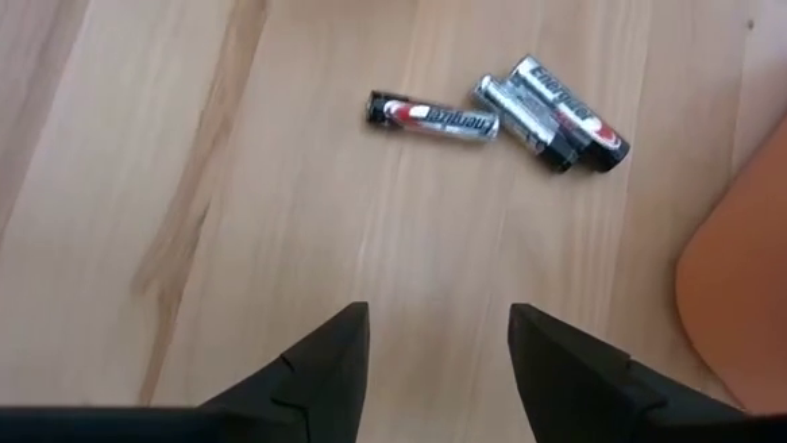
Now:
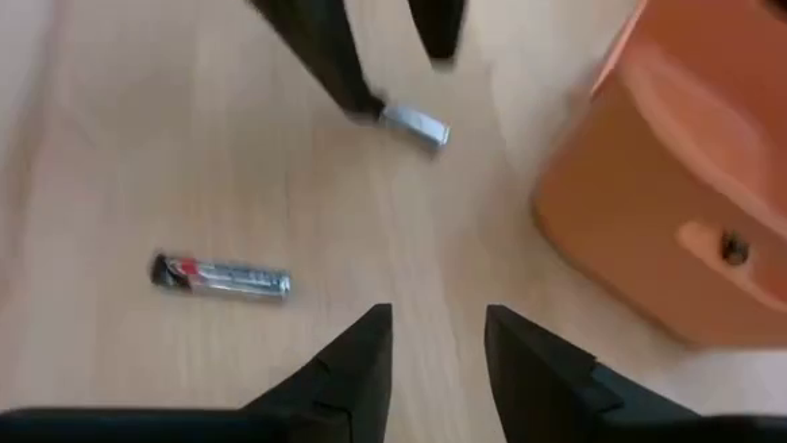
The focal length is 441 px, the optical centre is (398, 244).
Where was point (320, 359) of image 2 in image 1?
on the gripper
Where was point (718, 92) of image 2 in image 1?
out of view
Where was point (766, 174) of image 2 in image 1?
out of view
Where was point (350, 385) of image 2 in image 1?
on the gripper
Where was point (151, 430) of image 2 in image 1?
on the gripper
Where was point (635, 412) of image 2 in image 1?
on the gripper
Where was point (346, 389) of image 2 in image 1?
on the gripper
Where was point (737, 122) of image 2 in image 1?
out of view
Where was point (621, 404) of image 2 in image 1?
on the gripper
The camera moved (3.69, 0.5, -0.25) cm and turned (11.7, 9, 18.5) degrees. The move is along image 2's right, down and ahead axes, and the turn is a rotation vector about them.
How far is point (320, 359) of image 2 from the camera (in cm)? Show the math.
Same point in image 1: it moves with the camera, so can't triangulate
Estimated depth: about 7.4 cm
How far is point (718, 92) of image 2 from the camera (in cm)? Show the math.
Same point in image 1: out of view, so can't triangulate
Estimated depth: about 26.1 cm
